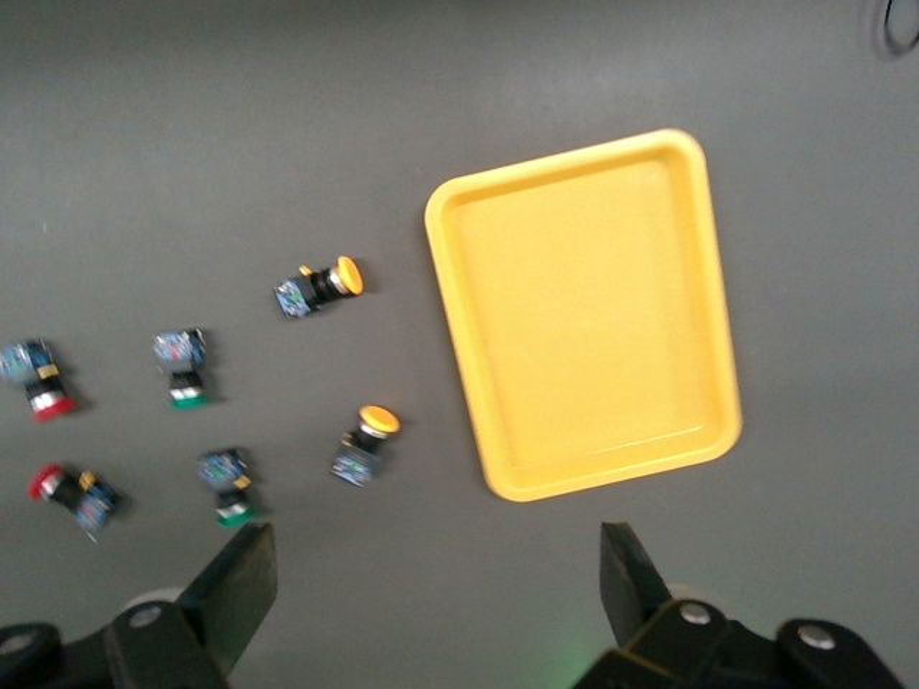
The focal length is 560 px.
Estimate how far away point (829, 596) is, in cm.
64.3
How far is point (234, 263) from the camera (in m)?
0.56
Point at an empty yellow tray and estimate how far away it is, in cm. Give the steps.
Location: (583, 310)
Edge pixels: (556, 155), (631, 478)
Apparent size = sqrt((631 - 556)**2 + (478 - 155)**2) = 332 px
Physical size ~ 33.2 cm
Depth = focal length * physical size / apparent size = 560 * 33.2 / 332 = 56.0 cm
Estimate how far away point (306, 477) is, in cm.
60.7
